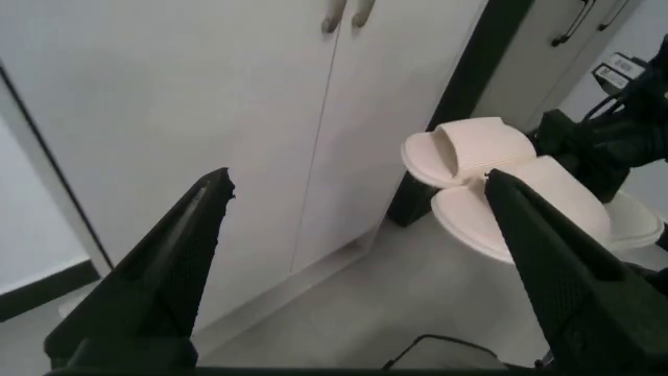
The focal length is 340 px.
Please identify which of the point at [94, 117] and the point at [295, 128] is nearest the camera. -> The point at [94, 117], by the look of it.
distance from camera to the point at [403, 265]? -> I'd say 976 mm.
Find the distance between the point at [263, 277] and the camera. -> The camera is 578 mm from the point at [263, 277].
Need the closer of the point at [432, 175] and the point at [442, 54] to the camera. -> The closer one is the point at [432, 175].
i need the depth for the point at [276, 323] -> About 781 mm from the camera.
